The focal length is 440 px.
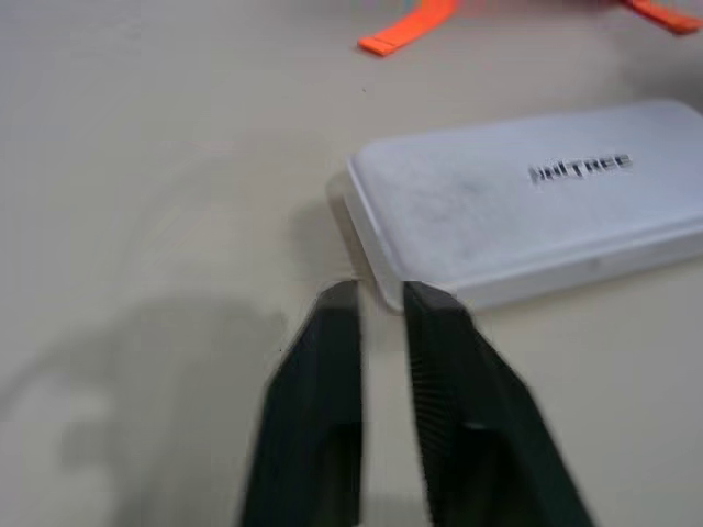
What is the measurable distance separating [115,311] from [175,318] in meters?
0.025

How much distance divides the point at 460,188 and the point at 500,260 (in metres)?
0.036

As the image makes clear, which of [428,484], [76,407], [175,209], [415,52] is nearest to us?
[428,484]

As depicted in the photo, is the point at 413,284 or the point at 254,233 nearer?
the point at 413,284

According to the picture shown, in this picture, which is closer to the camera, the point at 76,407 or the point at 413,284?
the point at 413,284

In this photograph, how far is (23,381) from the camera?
0.515ft

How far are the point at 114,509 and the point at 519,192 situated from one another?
0.177m

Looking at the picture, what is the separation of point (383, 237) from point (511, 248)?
0.151 feet

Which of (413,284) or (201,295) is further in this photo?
(201,295)

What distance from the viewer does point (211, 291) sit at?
7.10 inches

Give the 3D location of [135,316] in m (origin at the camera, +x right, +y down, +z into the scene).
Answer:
(-0.087, 0.021, 0.173)

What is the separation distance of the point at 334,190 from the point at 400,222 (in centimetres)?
6.2

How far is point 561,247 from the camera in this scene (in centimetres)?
15.5

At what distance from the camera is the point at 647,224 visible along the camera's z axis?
0.163 m

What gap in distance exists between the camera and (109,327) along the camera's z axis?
0.557 ft

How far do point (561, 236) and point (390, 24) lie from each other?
0.780 ft

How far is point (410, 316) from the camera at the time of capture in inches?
3.40

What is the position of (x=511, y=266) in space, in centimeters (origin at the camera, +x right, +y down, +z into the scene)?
(5.6, 0.0, 15.1)

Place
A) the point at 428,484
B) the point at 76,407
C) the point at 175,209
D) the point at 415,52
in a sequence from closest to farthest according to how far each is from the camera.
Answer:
the point at 428,484 < the point at 76,407 < the point at 175,209 < the point at 415,52

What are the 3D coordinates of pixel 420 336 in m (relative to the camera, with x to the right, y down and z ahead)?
(0.013, 0.013, 0.079)

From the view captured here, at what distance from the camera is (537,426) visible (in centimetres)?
6.3

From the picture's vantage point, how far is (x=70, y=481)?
13.7cm

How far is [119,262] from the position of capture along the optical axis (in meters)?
0.189
